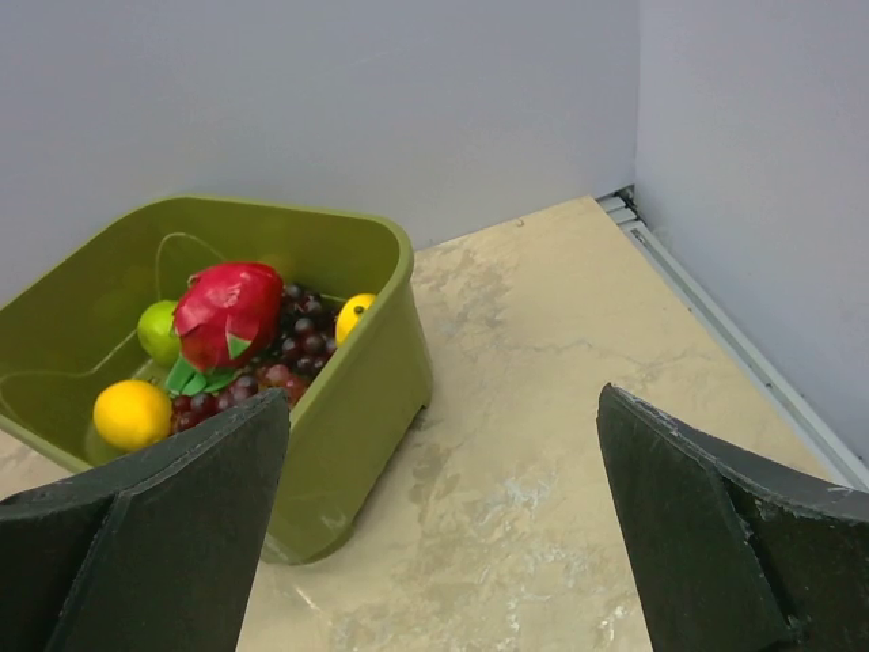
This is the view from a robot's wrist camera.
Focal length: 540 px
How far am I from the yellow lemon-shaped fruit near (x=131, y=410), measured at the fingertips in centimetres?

44.8 cm.

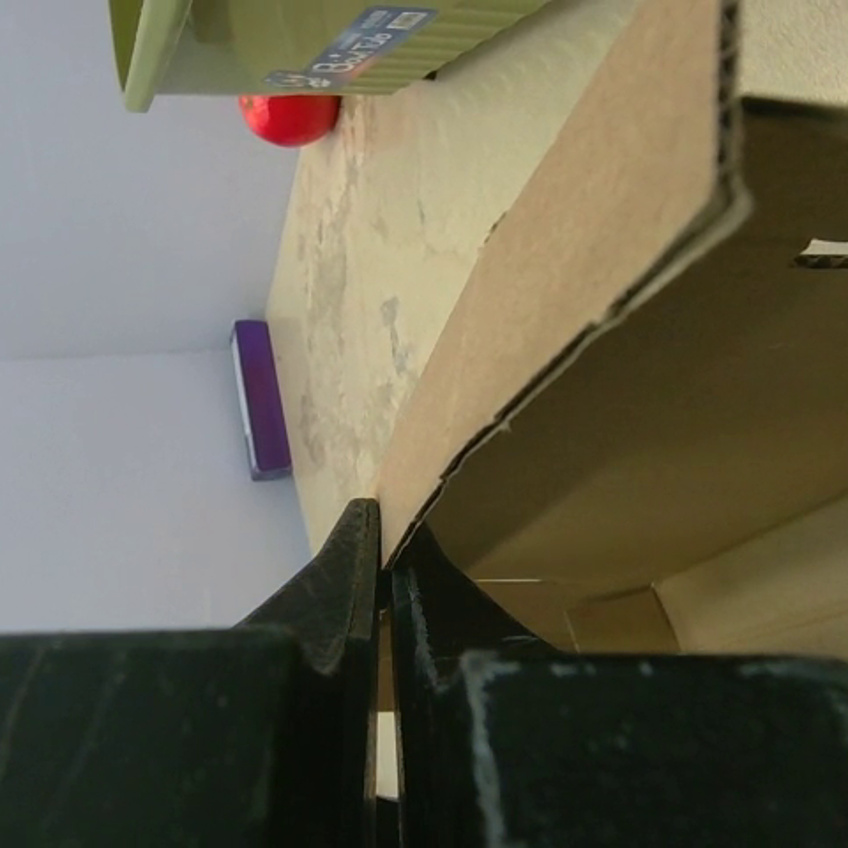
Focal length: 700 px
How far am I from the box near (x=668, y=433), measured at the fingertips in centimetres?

6.1 cm.

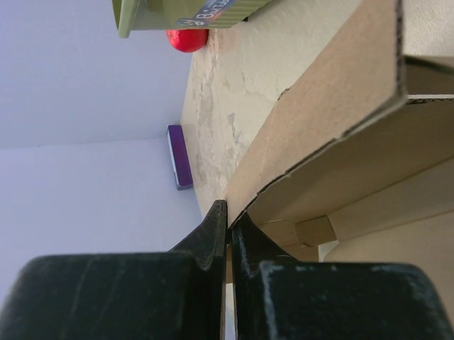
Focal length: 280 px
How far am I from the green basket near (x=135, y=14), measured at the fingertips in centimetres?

21.4 cm.

